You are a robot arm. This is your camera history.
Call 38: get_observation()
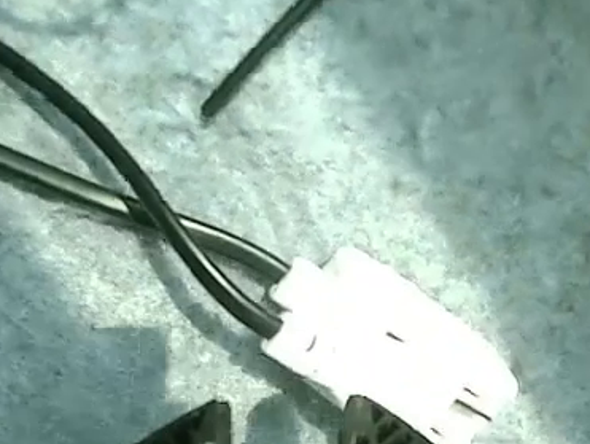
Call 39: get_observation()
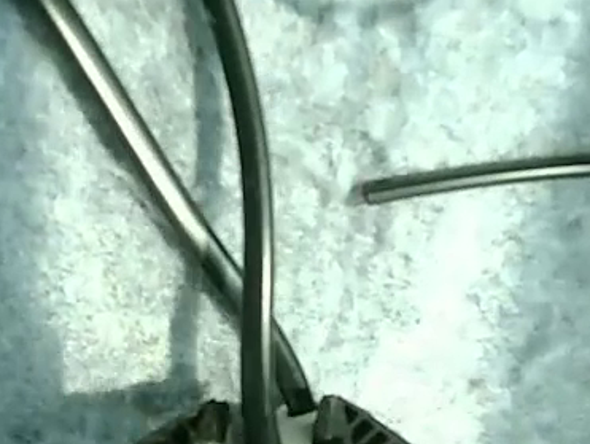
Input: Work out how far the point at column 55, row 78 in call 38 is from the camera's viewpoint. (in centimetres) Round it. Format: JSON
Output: {"result_cm": 15}
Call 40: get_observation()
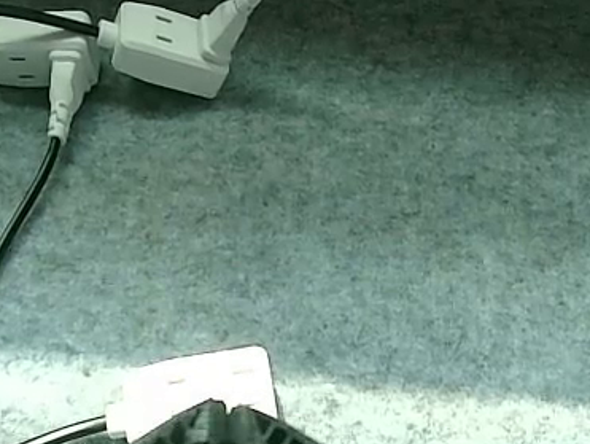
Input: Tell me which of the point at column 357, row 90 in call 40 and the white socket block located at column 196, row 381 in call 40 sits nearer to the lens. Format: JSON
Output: {"result": "white socket block located at column 196, row 381 in call 40"}
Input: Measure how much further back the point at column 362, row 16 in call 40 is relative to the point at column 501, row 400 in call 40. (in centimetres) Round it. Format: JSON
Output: {"result_cm": 12}
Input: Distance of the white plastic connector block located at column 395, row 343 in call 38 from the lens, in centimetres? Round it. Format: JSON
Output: {"result_cm": 16}
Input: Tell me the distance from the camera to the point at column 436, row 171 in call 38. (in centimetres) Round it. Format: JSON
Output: {"result_cm": 16}
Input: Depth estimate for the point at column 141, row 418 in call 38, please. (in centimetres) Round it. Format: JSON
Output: {"result_cm": 18}
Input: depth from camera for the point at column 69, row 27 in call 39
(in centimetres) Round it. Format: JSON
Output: {"result_cm": 11}
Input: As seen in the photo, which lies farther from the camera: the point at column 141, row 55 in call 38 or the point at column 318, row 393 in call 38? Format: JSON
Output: {"result": "point at column 318, row 393 in call 38"}
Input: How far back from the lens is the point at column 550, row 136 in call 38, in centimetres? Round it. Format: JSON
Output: {"result_cm": 16}
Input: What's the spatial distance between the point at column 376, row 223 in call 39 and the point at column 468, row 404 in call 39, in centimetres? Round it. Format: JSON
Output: {"result_cm": 4}
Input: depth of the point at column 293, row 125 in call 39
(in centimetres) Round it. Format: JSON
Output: {"result_cm": 12}
